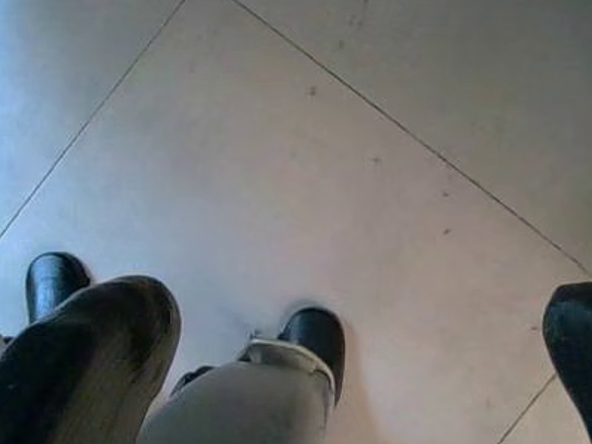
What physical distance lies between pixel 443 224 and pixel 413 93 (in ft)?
0.46

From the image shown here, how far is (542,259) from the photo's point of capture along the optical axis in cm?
60.7

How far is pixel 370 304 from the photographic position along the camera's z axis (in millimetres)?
627

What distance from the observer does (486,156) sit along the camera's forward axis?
0.62 m

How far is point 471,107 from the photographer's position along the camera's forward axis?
0.62 meters

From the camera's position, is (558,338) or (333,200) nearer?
(558,338)

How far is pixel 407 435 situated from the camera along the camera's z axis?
62.2 centimetres

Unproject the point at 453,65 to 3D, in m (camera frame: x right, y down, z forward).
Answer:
(0.165, -0.163, 0.624)

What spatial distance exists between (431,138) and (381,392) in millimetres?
273

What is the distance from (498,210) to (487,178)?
36 millimetres

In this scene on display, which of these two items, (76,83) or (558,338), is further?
(76,83)

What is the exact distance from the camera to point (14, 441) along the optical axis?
2.38 inches

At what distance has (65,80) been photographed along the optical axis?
0.67 m

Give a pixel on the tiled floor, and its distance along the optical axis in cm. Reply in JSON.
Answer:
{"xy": [299, 110], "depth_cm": 64.2}

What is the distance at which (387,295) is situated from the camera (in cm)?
62.5

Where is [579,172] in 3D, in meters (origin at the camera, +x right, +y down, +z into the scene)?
(0.294, -0.051, 0.610)

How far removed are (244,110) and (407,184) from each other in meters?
0.19
